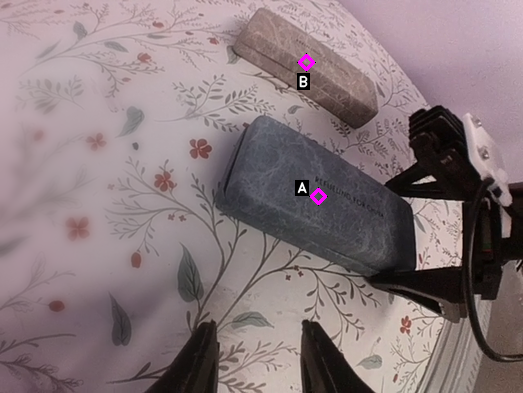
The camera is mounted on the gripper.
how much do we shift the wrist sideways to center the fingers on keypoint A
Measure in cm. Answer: right by 3.6
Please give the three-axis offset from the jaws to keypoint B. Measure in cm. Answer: right by 4.3, then up by 9.5, then forward by 20.2
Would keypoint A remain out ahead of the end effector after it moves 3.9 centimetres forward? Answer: Yes
